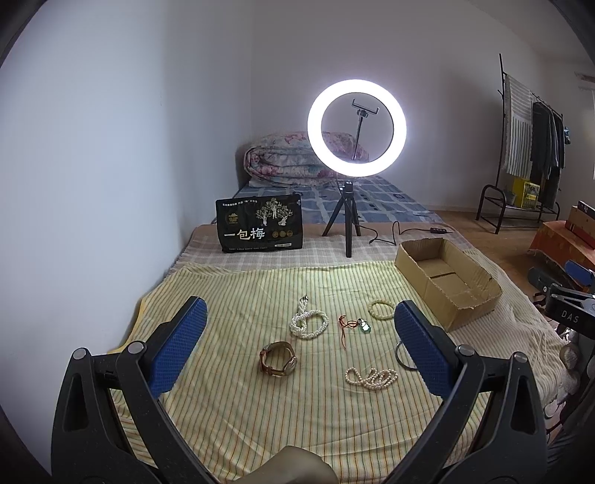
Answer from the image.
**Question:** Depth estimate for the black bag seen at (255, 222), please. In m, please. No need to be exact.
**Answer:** 0.62 m from the camera.

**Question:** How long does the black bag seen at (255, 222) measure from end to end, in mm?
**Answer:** It measures roughly 235 mm.

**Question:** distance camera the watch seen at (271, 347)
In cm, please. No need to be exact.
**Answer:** It's roughly 34 cm from the lens.

